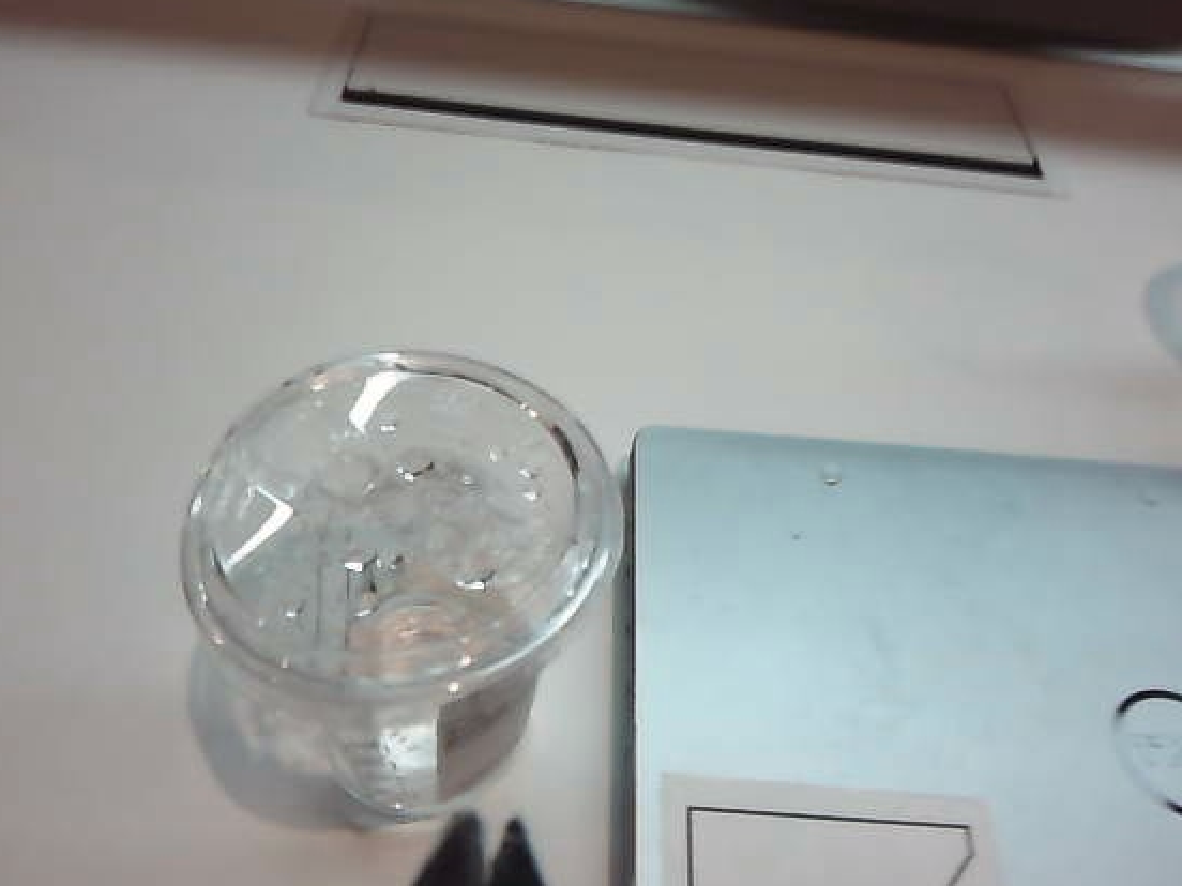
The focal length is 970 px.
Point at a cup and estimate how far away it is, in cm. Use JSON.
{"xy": [403, 527], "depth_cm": 20.4}
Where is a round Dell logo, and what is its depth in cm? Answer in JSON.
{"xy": [1174, 750], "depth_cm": 28.9}
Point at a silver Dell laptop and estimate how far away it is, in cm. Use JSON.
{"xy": [1007, 634], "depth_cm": 30.8}
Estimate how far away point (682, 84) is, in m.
0.55
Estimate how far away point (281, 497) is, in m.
0.20
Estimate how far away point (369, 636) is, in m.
0.19
